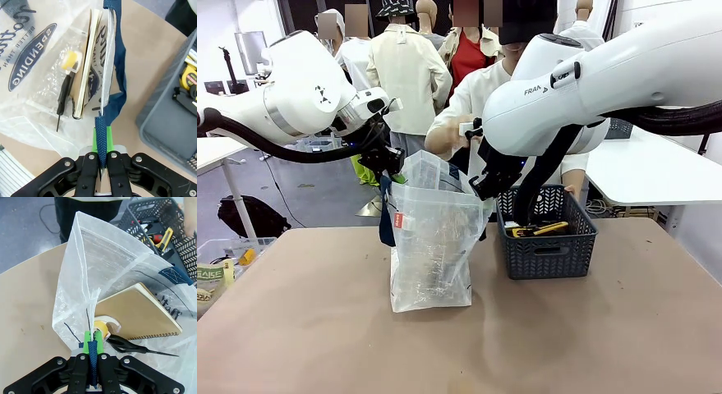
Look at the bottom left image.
Could you check which is nearer to the camera, pixel <1, 286> or the notebook near <137, 313>? Tell me briefly.
Closer: the notebook near <137, 313>
Report the point-to-point distance between pixel <16, 284> and the notebook near <137, 313>. Round it. Tell me briefly.
Close to 33 centimeters.
Kindly provide the distance between pixel <110, 384> and pixel <1, 286>. Round it. Answer in a sentence.
That's roughly 41 centimeters.
What's the distance from my viewpoint to pixel <43, 360>? Round it. Answer in a sentence.
It's roughly 36 centimeters from the lens.
